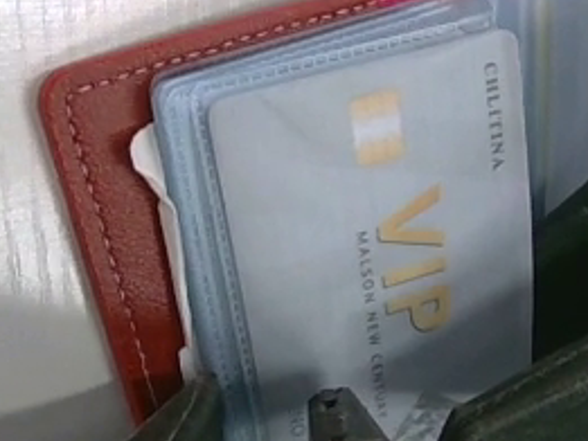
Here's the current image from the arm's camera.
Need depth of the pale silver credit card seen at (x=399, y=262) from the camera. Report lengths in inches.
6.0 in
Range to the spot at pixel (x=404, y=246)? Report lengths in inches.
5.9 in
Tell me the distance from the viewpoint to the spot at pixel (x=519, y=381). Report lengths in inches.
5.3 in
